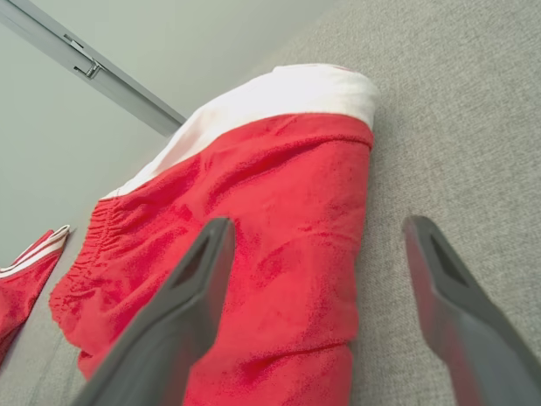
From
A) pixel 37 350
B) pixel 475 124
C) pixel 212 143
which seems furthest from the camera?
pixel 37 350

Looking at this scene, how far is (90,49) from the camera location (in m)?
0.77

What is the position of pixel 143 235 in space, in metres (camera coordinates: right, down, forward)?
(-0.068, 0.018, 0.240)

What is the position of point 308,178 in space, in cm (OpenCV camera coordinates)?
(1.5, -1.0, 17.0)

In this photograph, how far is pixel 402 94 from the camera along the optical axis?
0.698 ft

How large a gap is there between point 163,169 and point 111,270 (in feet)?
0.20

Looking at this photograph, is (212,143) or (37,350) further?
(37,350)

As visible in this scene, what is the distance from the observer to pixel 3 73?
2.643 feet

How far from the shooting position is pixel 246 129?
199 mm

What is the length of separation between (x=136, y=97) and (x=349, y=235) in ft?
2.49

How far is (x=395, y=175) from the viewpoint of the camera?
0.619 ft

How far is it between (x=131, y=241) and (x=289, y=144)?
112mm

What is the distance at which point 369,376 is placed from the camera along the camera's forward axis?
0.508 feet

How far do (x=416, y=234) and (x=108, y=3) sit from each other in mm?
741

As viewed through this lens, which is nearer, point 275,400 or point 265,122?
point 275,400

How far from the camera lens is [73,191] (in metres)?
1.06

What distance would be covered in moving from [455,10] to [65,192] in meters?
1.03

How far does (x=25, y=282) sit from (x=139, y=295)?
0.36 metres

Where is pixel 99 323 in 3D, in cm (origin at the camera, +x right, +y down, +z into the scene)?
(-8.2, 5.8, 21.5)

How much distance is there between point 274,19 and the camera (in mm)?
682

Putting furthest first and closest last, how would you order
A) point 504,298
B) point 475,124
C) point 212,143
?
point 212,143, point 475,124, point 504,298

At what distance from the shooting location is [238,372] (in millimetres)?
147
